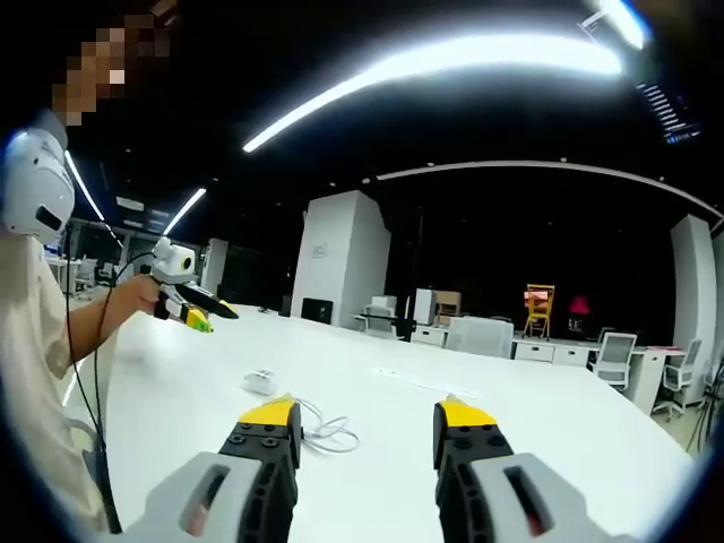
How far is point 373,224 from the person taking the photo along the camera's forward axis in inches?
140.80

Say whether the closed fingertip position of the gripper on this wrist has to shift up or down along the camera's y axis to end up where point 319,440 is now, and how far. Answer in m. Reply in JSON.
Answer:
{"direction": "down", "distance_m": 0.130}

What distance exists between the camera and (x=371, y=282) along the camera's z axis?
3.661 m

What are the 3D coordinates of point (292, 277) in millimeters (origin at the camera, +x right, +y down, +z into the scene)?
(-1246, -155, 3968)

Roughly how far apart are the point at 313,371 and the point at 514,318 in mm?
3742

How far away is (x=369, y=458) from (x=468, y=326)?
1.458m

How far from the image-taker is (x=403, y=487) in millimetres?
168

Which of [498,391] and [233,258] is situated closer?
[498,391]

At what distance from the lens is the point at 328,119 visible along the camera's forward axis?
203.4 cm

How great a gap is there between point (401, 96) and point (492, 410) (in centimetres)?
233.6

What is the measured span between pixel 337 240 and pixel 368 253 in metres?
0.521

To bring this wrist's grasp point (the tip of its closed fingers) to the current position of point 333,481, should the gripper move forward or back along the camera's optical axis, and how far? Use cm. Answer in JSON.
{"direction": "forward", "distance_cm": 4.2}

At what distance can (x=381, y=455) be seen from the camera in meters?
0.226

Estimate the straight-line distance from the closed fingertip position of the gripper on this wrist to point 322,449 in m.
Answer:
0.171

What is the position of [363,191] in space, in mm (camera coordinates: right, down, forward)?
(-25, -1403, 3343)

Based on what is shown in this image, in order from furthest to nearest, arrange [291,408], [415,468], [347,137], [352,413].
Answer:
[347,137]
[352,413]
[415,468]
[291,408]

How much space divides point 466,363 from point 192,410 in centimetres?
83.1

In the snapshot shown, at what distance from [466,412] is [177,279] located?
463 mm

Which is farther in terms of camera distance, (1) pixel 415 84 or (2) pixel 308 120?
(2) pixel 308 120

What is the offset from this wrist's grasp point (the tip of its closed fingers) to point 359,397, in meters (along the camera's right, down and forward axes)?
(-0.023, 0.147, 0.277)

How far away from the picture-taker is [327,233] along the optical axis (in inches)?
132.70

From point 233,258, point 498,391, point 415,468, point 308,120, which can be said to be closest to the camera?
point 415,468

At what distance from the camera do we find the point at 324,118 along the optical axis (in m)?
2.017

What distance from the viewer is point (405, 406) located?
382 mm

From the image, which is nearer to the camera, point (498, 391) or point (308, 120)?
point (498, 391)

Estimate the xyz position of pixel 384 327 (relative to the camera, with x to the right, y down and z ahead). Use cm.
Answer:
(22.0, 48.1, 280.2)

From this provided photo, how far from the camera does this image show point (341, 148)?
8.174 feet
